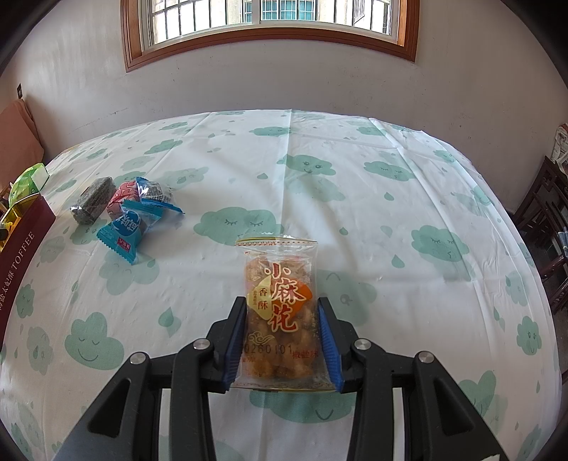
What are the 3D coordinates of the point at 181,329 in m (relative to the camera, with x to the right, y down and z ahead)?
(-0.060, 0.052, 0.118)

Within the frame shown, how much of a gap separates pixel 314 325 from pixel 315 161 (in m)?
0.200

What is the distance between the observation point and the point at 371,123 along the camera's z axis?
36.9 cm

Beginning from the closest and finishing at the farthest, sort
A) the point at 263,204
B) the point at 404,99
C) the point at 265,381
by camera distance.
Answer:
the point at 265,381, the point at 263,204, the point at 404,99

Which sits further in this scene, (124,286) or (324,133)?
(324,133)

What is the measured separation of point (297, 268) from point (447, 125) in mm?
1325

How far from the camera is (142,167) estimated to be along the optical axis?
254 mm

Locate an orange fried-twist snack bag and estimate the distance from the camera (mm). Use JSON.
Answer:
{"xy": [279, 309], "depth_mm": 106}

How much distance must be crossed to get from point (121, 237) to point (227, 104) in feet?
3.503

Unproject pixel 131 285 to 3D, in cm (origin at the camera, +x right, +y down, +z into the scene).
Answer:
(-11.2, 3.1, 13.6)

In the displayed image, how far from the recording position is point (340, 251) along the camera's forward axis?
0.158 m

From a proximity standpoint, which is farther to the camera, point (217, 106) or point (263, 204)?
point (217, 106)

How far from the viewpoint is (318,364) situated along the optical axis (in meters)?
0.096

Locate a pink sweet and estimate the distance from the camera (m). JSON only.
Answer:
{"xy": [124, 197], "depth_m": 0.169}

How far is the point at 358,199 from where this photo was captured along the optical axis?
0.199 m

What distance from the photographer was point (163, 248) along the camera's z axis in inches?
6.29

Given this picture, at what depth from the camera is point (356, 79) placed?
76.4cm

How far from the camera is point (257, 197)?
0.198 meters

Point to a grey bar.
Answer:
(92, 205)

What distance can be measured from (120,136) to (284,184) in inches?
19.15
